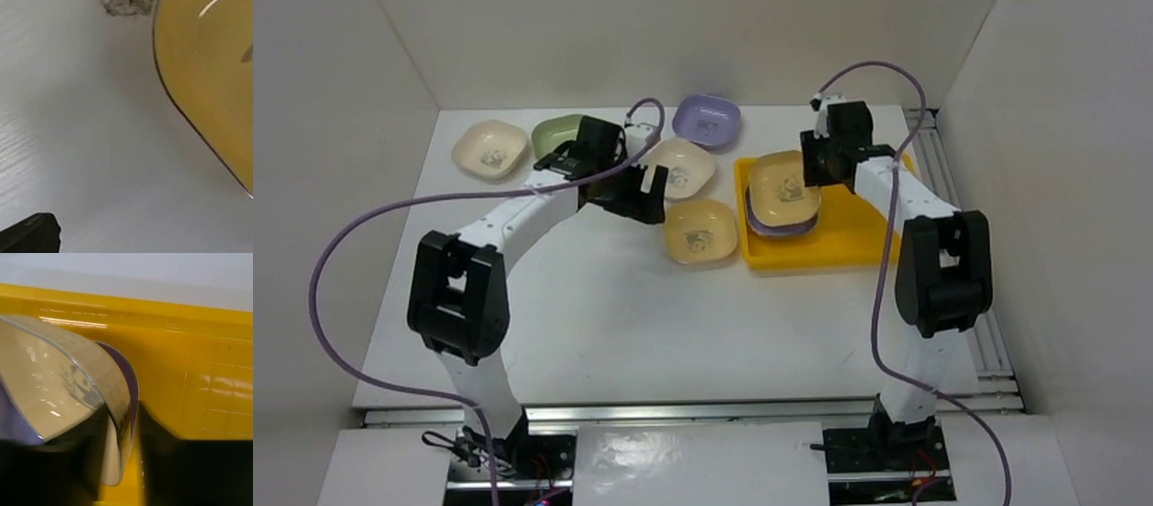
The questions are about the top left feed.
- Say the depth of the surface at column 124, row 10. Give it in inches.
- Approximately 9.7 inches
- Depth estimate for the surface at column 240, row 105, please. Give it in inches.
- Approximately 9.9 inches
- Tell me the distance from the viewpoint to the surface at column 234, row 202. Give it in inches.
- Approximately 10.2 inches
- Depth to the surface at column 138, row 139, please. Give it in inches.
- Approximately 9.9 inches
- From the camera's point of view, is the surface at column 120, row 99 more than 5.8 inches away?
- Yes
